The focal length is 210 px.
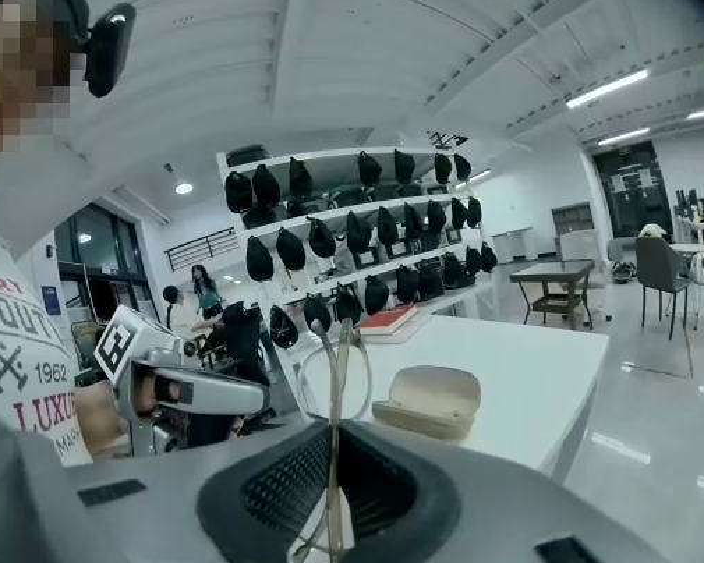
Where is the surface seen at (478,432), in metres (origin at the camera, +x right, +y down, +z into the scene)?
(0.193, 0.216, 0.237)

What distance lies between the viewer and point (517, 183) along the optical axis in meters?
3.75

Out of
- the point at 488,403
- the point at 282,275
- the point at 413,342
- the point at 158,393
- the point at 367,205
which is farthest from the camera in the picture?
the point at 367,205

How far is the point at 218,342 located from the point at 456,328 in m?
2.19

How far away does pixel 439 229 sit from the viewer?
1.58 metres

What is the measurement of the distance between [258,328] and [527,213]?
5.27 m

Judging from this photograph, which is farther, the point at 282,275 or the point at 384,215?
the point at 384,215

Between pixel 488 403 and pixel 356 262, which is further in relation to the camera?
pixel 356 262

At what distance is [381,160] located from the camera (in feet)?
5.02

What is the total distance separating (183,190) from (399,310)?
6727 millimetres

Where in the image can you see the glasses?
(336, 369)

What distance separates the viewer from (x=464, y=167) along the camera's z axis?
1694 millimetres

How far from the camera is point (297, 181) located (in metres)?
1.17

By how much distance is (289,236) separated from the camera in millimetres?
1126

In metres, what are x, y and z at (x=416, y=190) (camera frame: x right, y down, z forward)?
(0.562, -0.811, 1.789)

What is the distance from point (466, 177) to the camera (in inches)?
67.54

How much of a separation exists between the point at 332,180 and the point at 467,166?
1.20m

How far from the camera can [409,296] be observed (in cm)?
140.8
